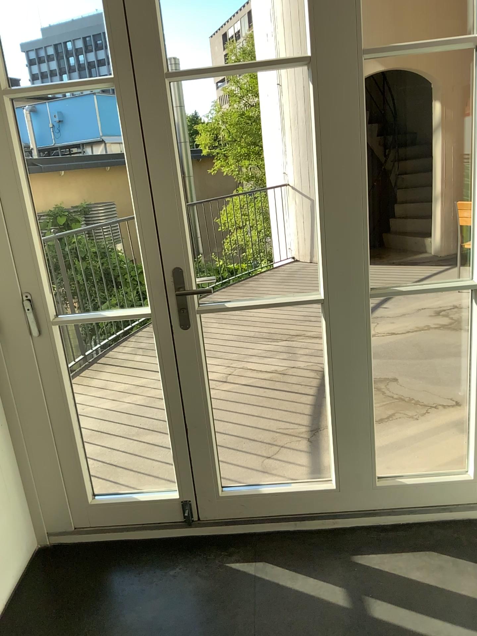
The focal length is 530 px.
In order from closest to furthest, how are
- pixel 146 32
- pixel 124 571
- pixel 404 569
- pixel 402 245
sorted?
1. pixel 146 32
2. pixel 404 569
3. pixel 124 571
4. pixel 402 245

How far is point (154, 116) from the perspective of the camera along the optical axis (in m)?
1.72

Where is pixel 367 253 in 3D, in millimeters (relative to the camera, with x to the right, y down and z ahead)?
(460, -225, 1900)

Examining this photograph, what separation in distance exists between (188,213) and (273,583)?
1.34 m

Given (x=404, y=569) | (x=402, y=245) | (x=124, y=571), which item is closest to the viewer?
(x=404, y=569)

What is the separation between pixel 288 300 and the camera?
1889 millimetres

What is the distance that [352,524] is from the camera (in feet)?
6.98

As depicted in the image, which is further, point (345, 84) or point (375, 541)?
point (375, 541)

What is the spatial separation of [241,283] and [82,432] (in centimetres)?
89

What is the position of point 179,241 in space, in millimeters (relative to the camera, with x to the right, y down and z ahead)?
(-211, -262, 1844)

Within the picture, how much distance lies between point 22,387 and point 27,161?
111cm

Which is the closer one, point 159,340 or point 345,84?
point 345,84

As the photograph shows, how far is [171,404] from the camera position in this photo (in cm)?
202

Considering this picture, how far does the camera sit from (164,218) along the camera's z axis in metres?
1.82

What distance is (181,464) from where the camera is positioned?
210cm

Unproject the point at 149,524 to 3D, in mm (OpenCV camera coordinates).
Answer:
(-372, 857, 2182)

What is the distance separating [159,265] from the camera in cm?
187

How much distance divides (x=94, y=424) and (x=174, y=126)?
167 cm

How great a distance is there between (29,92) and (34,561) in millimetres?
1756

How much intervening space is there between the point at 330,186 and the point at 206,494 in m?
1.28

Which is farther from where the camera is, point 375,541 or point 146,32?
point 375,541

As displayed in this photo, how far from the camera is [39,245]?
1879mm

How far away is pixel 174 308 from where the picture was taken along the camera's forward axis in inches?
75.2
